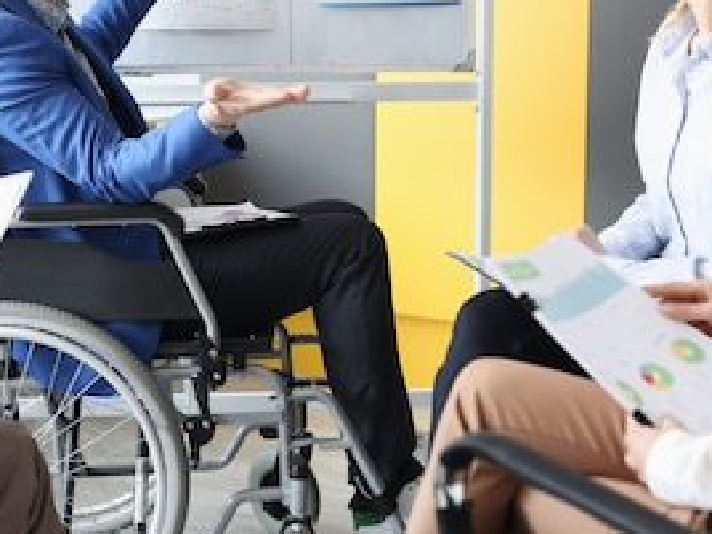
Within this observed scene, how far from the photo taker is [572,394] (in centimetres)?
184

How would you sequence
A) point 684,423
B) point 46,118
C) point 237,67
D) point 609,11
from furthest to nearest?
point 609,11
point 237,67
point 46,118
point 684,423

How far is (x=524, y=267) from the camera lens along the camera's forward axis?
1.94 meters

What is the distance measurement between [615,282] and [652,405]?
0.27 m

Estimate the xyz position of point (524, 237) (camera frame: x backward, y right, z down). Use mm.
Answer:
(-3855, 377, -66)

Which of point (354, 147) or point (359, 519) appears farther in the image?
point (354, 147)

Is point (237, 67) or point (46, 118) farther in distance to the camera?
point (237, 67)

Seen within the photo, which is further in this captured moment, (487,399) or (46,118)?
(46,118)

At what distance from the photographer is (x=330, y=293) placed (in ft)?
8.47

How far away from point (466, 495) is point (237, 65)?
172 centimetres

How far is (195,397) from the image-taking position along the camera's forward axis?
8.49 feet

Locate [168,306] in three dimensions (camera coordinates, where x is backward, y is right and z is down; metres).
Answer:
(-2.48, -0.27, 0.06)

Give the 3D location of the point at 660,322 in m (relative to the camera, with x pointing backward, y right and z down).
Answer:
(-1.91, 0.33, 0.06)

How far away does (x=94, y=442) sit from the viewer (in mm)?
2701

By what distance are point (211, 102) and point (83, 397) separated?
49 cm

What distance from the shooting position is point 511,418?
71.8 inches

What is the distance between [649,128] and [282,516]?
2.86 ft

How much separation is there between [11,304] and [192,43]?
2.87ft

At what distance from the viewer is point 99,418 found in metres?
2.82

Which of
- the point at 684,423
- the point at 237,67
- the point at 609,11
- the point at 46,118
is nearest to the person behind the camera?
the point at 684,423

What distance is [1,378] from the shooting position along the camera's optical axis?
253cm

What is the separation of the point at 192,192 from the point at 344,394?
0.57m

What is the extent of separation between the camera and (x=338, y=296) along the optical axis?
101 inches
